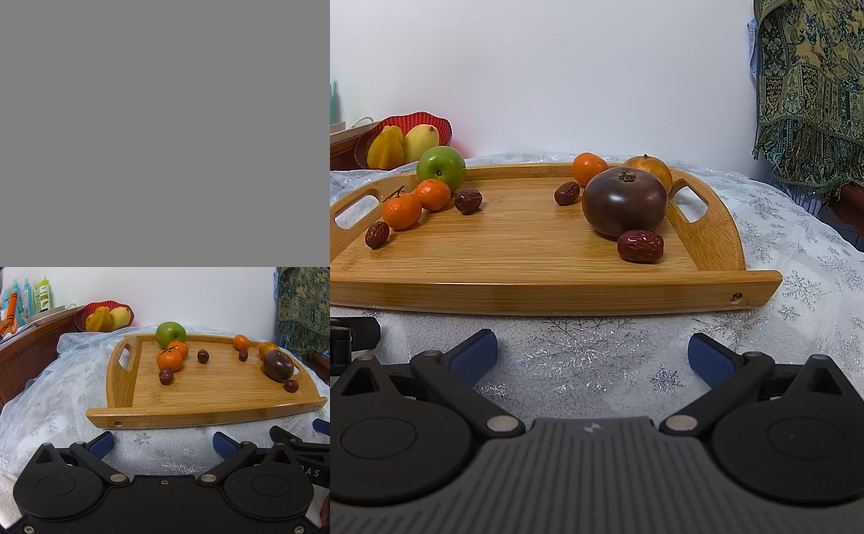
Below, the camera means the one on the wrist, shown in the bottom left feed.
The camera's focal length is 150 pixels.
Of the green apple at column 170, row 334 and the snowflake tablecloth at column 61, row 394, the one nearer the lens is the snowflake tablecloth.
Between the red bowl at column 103, row 317 and the bamboo tray at column 206, row 399, the one lying at greater depth is the red bowl.
A string stretched from the red bowl at column 103, row 317 to the snowflake tablecloth at column 61, row 394 would measure 295 mm.
Between the dark purple tomato at column 278, row 365 and the mandarin at column 241, row 342, the nearer to the camera turns out to be the dark purple tomato.
A straight line from the bamboo tray at column 206, row 399 to the green apple at column 170, row 334 would be 145 mm long.
Between the dark purple tomato at column 278, row 365 and the spot at column 178, row 310, the distance is 521 mm.
The range from the camera to the spot at column 175, row 472 is 126 mm.
Depth-wise, of the spot at column 165, row 390 and the spot at column 178, row 310, the nearer is the spot at column 165, row 390.
